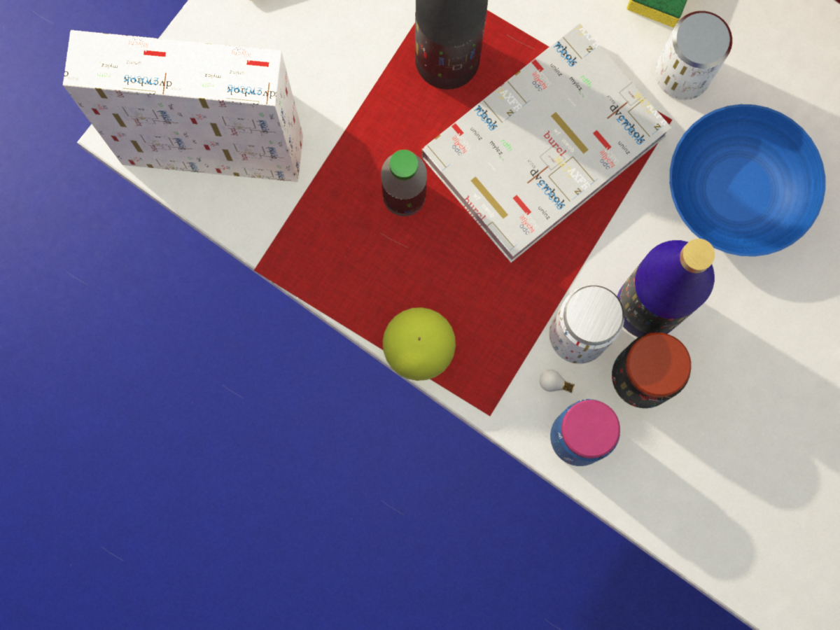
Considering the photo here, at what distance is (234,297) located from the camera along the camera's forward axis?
2.520 metres

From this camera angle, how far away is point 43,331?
250.9 cm

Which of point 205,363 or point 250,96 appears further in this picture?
point 205,363

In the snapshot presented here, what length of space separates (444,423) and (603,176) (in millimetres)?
881

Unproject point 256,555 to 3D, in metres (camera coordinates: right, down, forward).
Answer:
(-0.268, 0.394, 2.453)

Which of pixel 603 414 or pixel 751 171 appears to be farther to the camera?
pixel 751 171

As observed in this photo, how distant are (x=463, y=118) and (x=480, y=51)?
0.254 feet

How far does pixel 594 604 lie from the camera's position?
244.4 cm

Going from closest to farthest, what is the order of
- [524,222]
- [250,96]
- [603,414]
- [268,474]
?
[250,96]
[603,414]
[524,222]
[268,474]

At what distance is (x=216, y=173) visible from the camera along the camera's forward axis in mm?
1725

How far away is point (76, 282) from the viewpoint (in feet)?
8.276

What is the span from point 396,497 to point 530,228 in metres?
0.897

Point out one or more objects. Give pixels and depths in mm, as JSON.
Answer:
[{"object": "book", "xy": [545, 142], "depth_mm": 1698}, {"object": "bottle", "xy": [668, 286], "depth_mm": 1486}]

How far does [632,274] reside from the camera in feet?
5.242

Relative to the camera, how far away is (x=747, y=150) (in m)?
1.730

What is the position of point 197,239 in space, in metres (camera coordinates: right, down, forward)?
(-0.377, -0.129, 2.535)

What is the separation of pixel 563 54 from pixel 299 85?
12.10 inches

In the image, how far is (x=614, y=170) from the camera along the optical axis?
1693 millimetres
